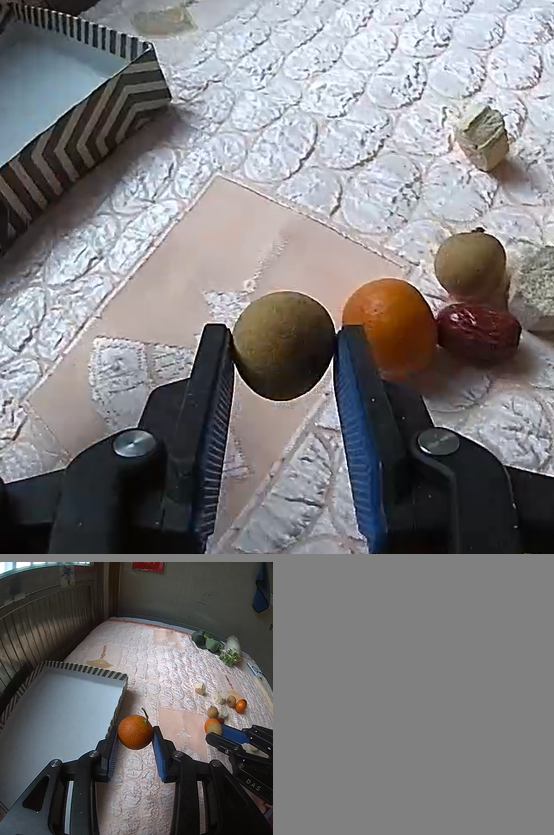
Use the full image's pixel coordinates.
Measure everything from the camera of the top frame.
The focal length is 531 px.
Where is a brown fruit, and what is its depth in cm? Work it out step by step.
Location: (282, 343)
Endpoints: (244, 381), (321, 305)
Size in pixels = √((321 - 244)² + (381 - 305)²) = 108 px
Real size ≈ 2.5 cm
Distance from the camera = focal length × real size / size in pixels = 531 × 2.5 / 108 = 12.3 cm
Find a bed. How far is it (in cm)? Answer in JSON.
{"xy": [355, 45], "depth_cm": 29.1}
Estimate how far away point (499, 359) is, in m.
0.158
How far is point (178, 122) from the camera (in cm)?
27.9
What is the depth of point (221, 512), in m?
0.144
